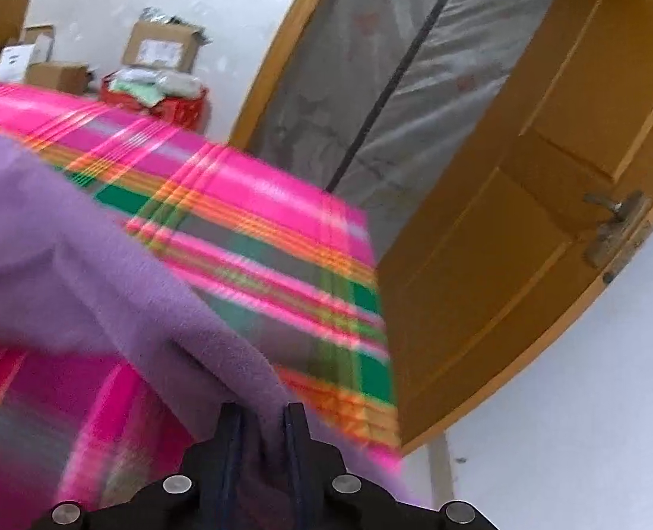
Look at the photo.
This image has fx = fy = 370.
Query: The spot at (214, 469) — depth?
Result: Close to 0.074 m.
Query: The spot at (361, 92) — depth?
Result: Close to 1.357 m.
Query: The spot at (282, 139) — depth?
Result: Close to 1.453 m.
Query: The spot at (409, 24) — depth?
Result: Close to 1.188 m.
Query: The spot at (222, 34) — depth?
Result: Close to 0.962 m.
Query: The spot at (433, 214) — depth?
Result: Close to 1.470 m.
